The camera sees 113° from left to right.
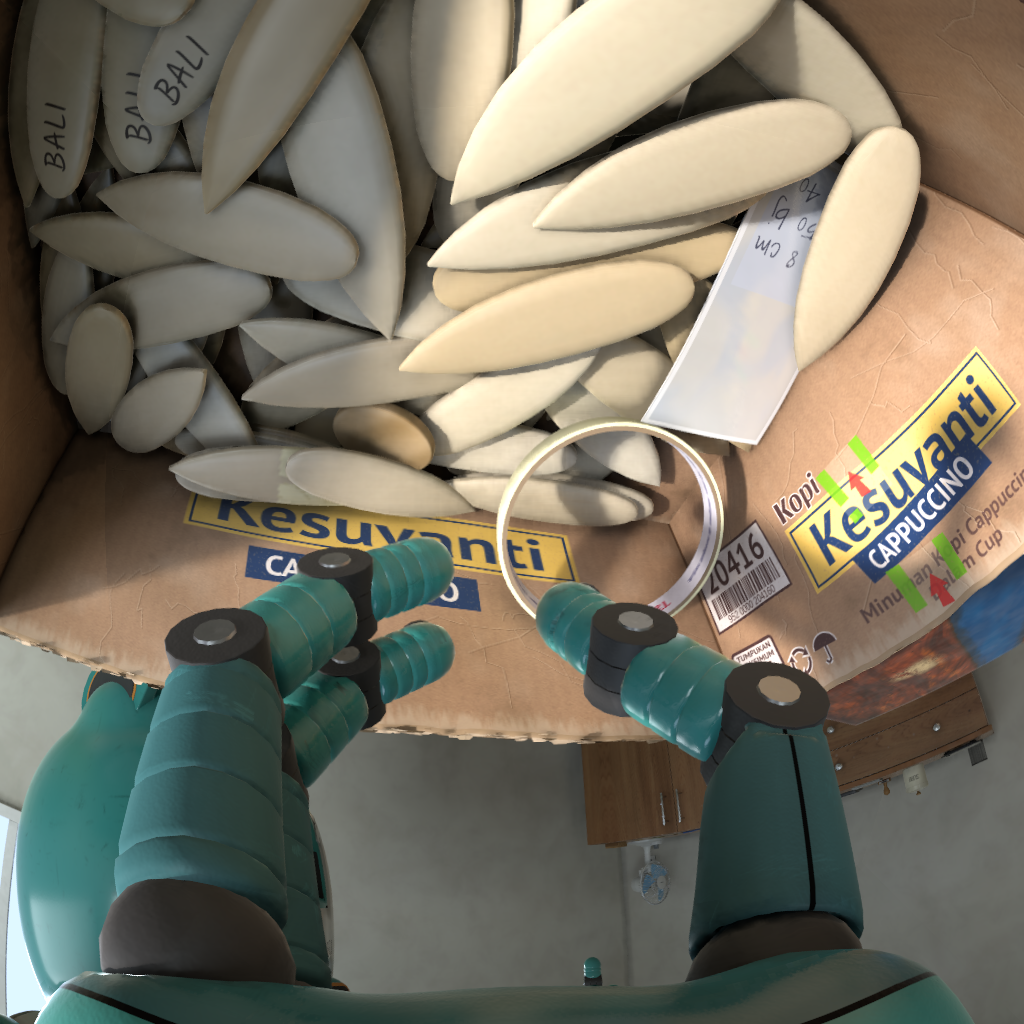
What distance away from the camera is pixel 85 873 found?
0.861ft

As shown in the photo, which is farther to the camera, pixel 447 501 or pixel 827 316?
pixel 447 501

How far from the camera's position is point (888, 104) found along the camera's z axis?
7.0cm

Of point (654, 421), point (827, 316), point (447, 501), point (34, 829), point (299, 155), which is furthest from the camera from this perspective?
point (34, 829)

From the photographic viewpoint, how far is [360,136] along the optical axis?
94 mm

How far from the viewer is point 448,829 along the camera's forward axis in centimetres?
220.6

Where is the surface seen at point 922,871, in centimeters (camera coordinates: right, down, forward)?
(184.1, 161.3, 139.4)

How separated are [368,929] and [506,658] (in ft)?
7.812

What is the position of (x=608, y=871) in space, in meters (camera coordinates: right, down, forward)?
(0.593, 2.209, 2.616)

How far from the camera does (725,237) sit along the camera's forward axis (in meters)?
0.119

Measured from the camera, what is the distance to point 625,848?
2750 millimetres

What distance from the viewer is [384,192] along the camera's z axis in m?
0.105

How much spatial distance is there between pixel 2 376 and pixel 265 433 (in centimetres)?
10.7

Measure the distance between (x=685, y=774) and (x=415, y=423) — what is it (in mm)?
2548

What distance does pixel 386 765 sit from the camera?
2208mm

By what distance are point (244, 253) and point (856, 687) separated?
2.273ft

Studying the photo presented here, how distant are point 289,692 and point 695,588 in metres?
0.150

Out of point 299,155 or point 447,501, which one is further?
point 447,501

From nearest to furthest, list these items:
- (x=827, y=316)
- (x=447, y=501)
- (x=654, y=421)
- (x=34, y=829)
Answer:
(x=827, y=316) → (x=654, y=421) → (x=447, y=501) → (x=34, y=829)

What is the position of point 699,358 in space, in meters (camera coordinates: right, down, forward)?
(0.058, -0.047, 0.148)

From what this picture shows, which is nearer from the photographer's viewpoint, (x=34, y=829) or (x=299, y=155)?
(x=299, y=155)

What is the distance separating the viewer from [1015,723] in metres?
1.358

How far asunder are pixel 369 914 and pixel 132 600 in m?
2.378
